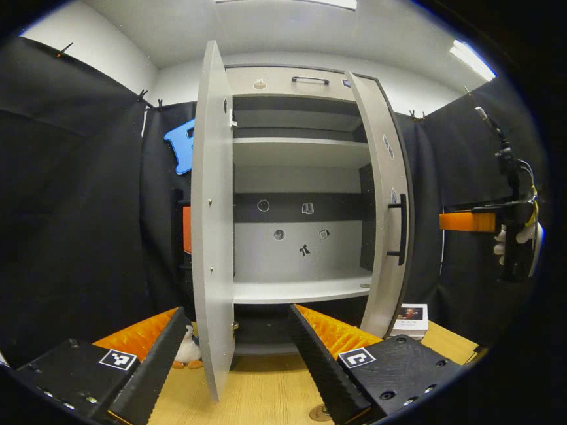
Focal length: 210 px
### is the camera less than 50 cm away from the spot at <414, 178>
No.

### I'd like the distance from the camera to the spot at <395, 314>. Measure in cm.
Approximately 45.2 cm.

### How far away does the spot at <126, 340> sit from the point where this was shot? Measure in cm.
Approximately 6.8 cm.

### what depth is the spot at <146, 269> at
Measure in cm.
Approximately 88.4 cm.

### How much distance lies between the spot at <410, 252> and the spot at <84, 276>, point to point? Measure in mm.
Approximately 1060 mm.

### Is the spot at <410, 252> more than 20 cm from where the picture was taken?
Yes.

